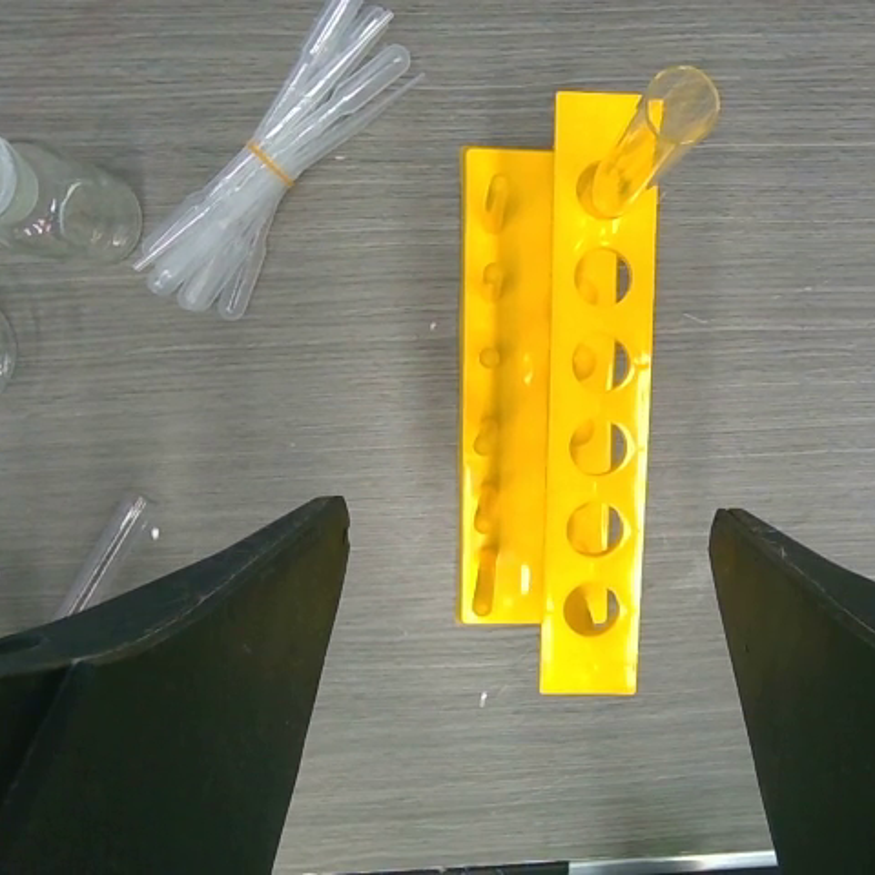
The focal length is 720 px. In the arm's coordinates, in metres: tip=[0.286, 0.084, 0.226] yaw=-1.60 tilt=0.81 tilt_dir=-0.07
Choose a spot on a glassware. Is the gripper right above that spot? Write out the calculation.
Glassware: at (48, 205)
Where the gripper would land: (516, 447)
Error right in the image ≈ -0.183 m
Error up in the image ≈ 0.098 m
Image right, in the arm's axes = (cos(yaw), sin(yaw)) = (cos(-1.60), sin(-1.60)) = (-0.029, -1.000)
Image up, in the arm's axes = (-sin(yaw), cos(yaw)) = (1.000, -0.029)
Move = error right × image right + error up × image up = -0.183 × (-0.029, -1.000) + 0.098 × (1.000, -0.029) = (0.103, 0.180) m
Goal = tip + move = (0.286, 0.084) + (0.103, 0.180) = (0.389, 0.264) m
Length of the move = √(0.103² + 0.180²) = 0.207 m
Lined up (within 0.02 m)? 0.207 ≥ 0.02, so no
